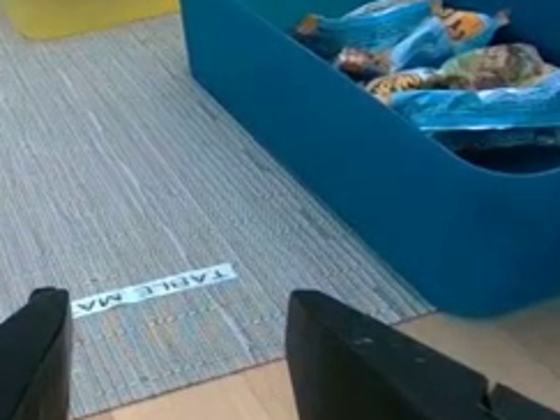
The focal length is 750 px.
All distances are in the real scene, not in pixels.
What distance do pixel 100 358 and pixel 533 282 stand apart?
0.15 m

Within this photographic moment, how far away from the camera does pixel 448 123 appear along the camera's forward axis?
0.34 metres

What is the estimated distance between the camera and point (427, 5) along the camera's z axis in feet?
1.53

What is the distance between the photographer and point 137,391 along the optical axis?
24.6 cm

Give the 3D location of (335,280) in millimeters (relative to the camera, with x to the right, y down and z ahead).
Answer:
(20, 27, 301)

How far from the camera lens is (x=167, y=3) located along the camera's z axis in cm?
51.1

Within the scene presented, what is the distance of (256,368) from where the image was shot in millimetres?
260

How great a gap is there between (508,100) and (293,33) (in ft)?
0.45

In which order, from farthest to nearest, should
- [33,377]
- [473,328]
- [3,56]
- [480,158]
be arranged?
1. [3,56]
2. [480,158]
3. [473,328]
4. [33,377]

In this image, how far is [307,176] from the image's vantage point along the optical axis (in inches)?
13.57

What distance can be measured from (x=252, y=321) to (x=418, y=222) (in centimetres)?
6.9

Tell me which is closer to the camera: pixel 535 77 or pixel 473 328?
pixel 473 328

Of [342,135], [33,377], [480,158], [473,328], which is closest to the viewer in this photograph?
[33,377]

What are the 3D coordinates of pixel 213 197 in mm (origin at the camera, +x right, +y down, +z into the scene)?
(-31, -6, 340)

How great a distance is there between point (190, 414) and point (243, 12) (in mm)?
189

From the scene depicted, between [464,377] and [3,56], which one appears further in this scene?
[3,56]

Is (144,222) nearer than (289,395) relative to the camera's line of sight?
No

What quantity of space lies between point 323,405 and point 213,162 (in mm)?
273

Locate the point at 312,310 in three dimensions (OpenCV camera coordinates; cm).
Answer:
(0.4, 1.3, 10.1)

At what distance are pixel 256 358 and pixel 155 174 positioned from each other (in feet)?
0.40

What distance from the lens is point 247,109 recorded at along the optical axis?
37.9 centimetres

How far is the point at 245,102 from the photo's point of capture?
380 mm

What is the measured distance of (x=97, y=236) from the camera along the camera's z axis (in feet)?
1.02
